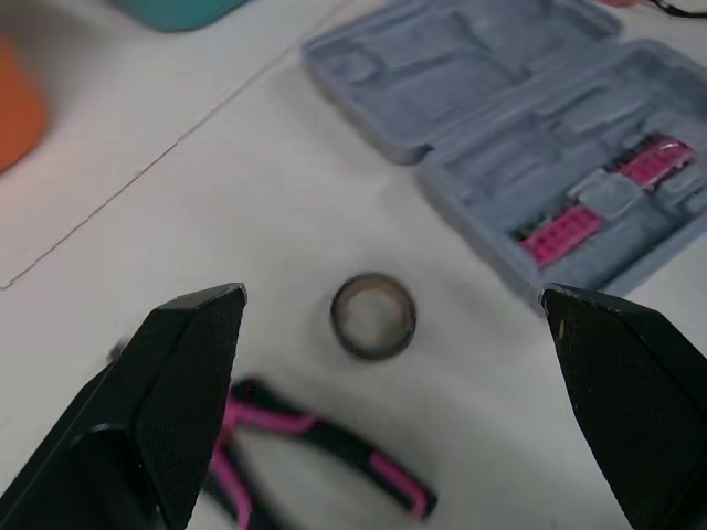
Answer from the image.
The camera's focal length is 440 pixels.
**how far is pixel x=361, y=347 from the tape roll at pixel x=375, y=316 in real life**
0.020 meters.

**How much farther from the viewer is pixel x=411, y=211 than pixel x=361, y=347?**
0.047 meters.

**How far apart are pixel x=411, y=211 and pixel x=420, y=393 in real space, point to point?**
0.105 meters.

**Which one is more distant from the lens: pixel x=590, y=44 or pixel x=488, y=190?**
Pixel x=590, y=44.

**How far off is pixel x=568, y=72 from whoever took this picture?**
0.286 meters.

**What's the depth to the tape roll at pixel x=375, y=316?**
0.220 meters.

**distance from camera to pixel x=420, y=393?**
0.199 meters.

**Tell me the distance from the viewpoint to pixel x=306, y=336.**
0.218 meters.

